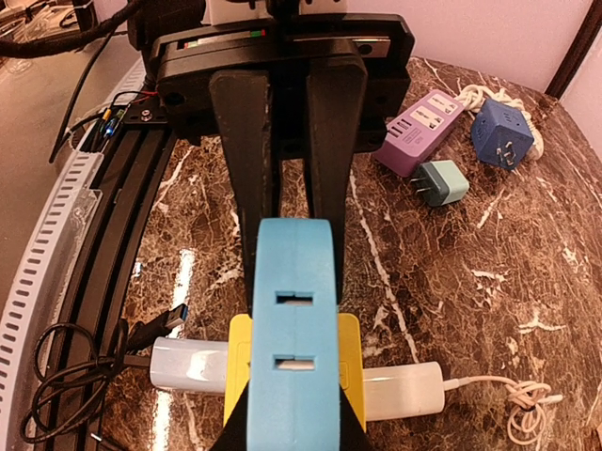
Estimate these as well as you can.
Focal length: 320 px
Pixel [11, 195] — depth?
Around 27.2 cm
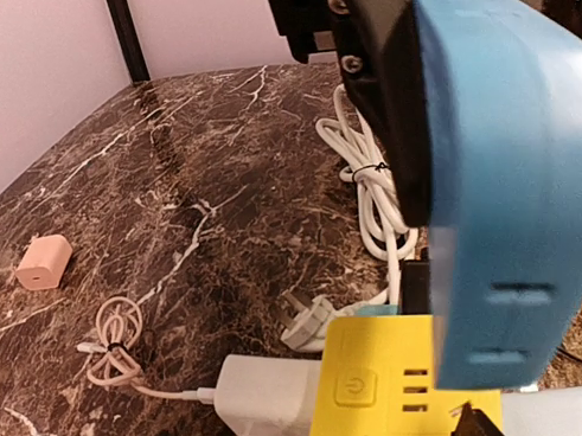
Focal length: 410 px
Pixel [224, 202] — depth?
Around 36.8 cm
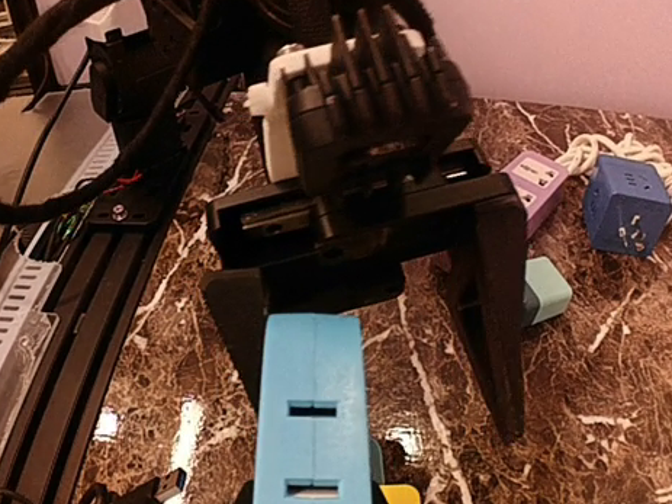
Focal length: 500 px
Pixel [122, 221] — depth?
Around 39.1 cm
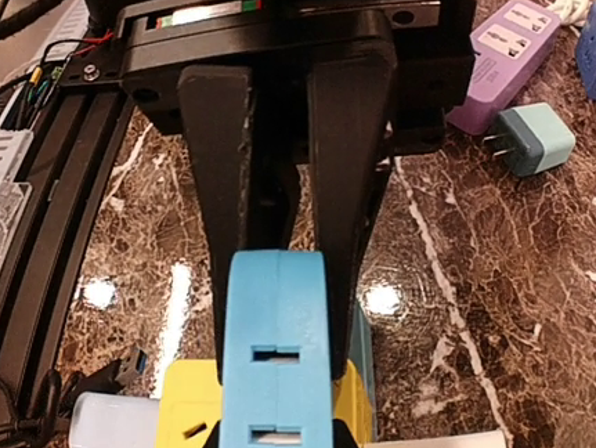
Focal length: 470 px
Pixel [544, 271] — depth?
Around 24.6 cm
